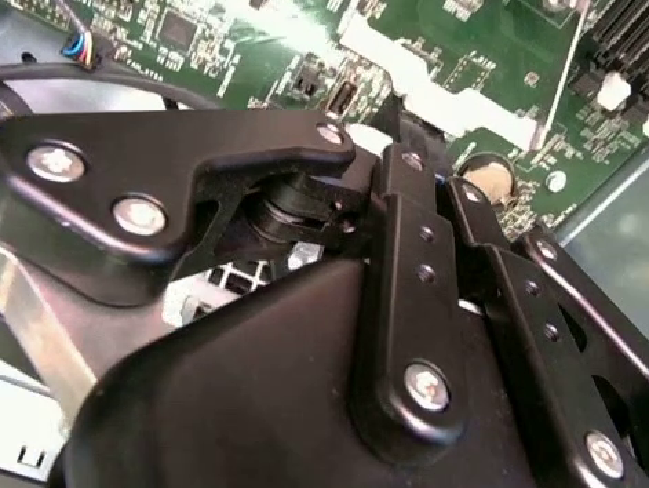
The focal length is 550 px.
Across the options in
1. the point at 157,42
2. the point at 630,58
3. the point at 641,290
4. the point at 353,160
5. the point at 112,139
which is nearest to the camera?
the point at 112,139

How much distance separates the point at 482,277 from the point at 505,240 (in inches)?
0.77

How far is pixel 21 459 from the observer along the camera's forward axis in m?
0.212

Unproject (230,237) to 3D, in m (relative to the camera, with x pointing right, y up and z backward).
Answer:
(-0.019, 0.001, -0.112)

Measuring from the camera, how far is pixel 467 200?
12.9 centimetres

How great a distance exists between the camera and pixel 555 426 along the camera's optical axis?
0.237 feet

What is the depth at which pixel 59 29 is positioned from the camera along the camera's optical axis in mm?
191

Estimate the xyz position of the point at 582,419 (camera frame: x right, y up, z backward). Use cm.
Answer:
(3.6, -2.5, -7.4)

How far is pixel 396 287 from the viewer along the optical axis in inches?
3.21

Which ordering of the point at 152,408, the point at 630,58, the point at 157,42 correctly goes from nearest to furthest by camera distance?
the point at 152,408 < the point at 630,58 < the point at 157,42

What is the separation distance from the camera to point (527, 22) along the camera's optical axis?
17.1cm

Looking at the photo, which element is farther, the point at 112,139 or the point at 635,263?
the point at 635,263

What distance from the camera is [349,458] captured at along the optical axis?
0.210ft

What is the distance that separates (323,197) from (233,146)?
1.05 inches

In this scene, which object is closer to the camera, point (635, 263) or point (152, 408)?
point (152, 408)

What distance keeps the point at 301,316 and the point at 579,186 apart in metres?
0.168

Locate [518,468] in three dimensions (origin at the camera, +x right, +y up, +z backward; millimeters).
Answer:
(26, -30, -73)

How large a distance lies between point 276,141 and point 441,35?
0.325ft

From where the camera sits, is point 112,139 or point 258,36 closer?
point 112,139

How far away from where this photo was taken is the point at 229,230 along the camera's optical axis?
0.112 meters

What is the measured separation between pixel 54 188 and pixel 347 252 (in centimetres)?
6.0

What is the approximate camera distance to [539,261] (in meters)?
0.119
